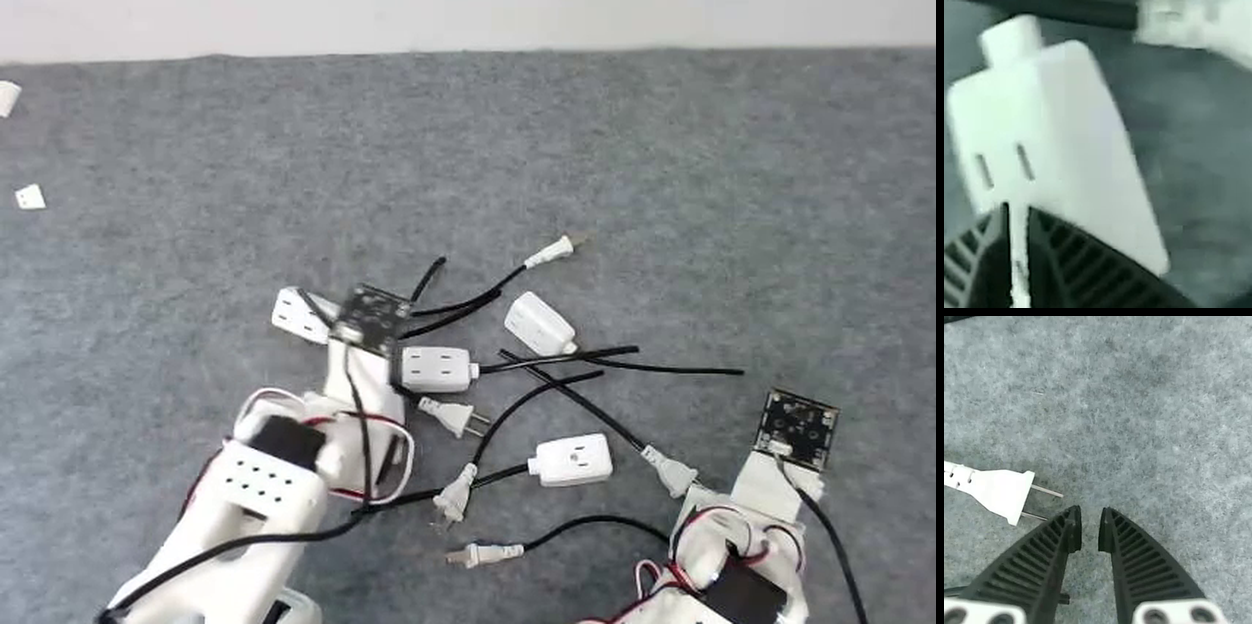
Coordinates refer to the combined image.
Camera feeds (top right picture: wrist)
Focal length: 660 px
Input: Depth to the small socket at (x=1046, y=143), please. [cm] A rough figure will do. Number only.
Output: 12
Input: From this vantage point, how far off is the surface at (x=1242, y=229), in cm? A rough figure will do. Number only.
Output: 15
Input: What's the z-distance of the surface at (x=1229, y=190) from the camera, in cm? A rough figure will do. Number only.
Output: 15
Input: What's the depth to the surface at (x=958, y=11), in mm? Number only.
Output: 144
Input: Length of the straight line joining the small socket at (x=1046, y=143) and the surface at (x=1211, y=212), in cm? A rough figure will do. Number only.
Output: 5
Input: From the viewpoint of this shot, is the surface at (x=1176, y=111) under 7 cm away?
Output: nope
